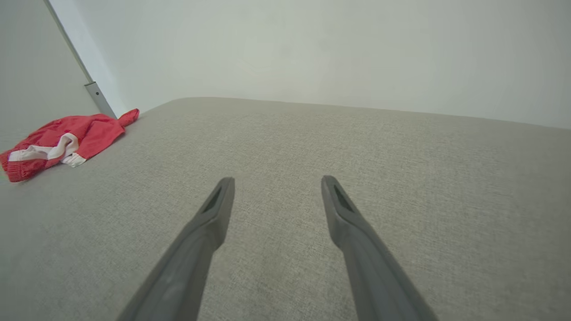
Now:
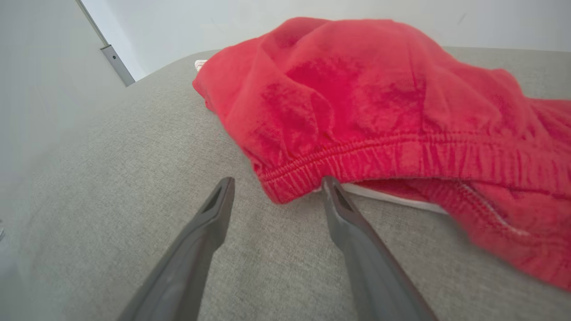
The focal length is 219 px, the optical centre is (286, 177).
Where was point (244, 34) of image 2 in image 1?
[226, 85]
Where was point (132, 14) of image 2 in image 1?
[120, 57]
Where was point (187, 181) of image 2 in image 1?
[176, 223]
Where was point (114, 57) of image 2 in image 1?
[97, 93]
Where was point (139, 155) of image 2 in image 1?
[131, 198]
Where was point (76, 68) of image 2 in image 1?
[58, 102]
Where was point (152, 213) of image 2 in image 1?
[145, 250]
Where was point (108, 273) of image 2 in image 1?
[103, 304]
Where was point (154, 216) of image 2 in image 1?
[146, 253]
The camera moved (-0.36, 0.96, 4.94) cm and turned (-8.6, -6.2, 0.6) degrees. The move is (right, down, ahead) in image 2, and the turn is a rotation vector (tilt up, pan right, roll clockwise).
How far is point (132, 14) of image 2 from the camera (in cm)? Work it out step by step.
In image 1: (120, 57)
Lens distortion: too large to triangulate
Depth by eye ≈ 73.5 cm
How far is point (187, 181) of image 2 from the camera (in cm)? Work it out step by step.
In image 1: (176, 223)
Lens distortion: small
Corrected for the turn = (176, 223) rotated by (8.6, 6.2, -0.6) degrees = (206, 189)
Disparity in x = 206 - 187 = 19 px
Pixels from centre = 206 - 286 = -80 px
Depth = (focal length · move right - pixels from centre · move ahead) / disparity = (219 · (-0.36) - (-80) · 4.94) / 19 = (-78.84 - (-395.2)) / 19 = 316.36 / 19 = 16.7 cm
